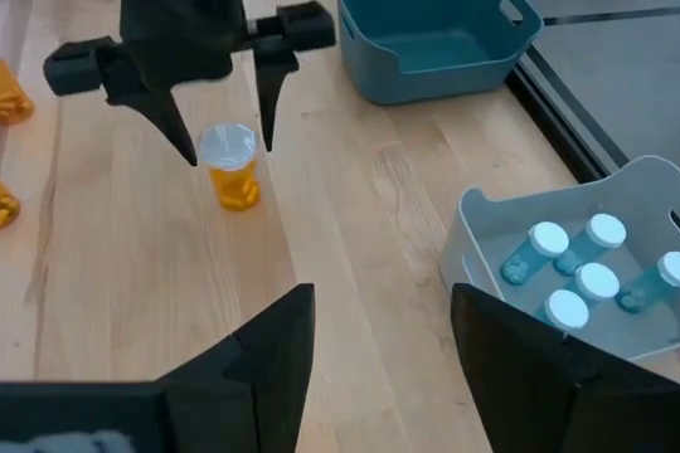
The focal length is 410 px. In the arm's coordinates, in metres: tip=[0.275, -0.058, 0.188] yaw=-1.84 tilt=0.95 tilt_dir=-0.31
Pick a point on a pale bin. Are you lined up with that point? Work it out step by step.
Pale bin: at (644, 239)
Going straight down, the gripper lands at: (341, 421)
Error right in the image ≈ 0.261 m
Error up in the image ≈ 0.143 m
Image right, in the arm's axes = (cos(yaw), sin(yaw)) = (cos(-1.84), sin(-1.84)) = (-0.266, -0.964)
Image up, in the arm's axes = (-sin(yaw), cos(yaw)) = (0.964, -0.266)
Move = error right × image right + error up × image up = 0.261 × (-0.266, -0.964) + 0.143 × (0.964, -0.266) = (0.068, -0.290) m
Goal = tip + move = (0.275, -0.058) + (0.068, -0.290) = (0.343, -0.348) m
Distance to move = √(0.068² + (-0.290)²) = 0.298 m
Lined up (within 0.02 m)? 0.298 ≥ 0.02, so no
